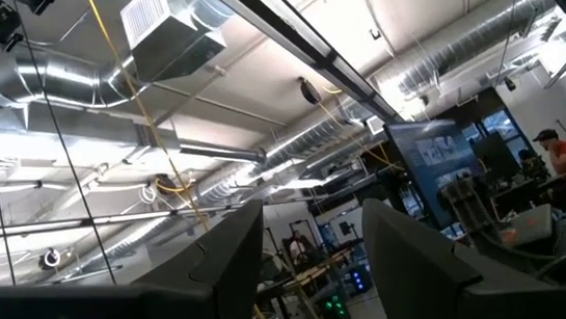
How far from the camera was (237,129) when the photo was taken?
4.77 m

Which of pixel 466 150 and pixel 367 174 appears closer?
pixel 466 150

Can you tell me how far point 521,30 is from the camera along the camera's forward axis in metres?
3.99

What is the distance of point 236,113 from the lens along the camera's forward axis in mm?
4394

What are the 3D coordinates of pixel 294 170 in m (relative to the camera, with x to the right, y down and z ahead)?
(0.197, 0.193, 5.763)

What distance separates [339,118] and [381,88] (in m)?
0.77

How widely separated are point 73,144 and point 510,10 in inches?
184.20

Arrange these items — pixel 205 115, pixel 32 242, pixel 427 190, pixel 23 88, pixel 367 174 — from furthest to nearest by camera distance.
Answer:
1. pixel 367 174
2. pixel 32 242
3. pixel 205 115
4. pixel 23 88
5. pixel 427 190

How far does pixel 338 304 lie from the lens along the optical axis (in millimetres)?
5288

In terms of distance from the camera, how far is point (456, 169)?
146.7 cm

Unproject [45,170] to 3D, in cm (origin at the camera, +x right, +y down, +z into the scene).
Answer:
(-253.1, 12.1, 359.4)

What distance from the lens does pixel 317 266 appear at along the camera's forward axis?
5256 millimetres

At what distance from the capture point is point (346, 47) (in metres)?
3.78

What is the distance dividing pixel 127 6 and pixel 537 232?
257.7 centimetres

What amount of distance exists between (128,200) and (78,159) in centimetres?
186.3

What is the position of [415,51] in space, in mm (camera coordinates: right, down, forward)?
(1664, -1353, 4146)

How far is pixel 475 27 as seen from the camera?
3.85 m

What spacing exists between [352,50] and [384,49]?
50.7 centimetres

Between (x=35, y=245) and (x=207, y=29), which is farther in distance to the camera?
(x=35, y=245)

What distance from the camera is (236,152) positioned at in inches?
189.03

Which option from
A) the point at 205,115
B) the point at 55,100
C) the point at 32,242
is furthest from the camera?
the point at 32,242

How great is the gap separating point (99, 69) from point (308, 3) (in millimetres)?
1831

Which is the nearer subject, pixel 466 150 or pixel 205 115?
pixel 466 150
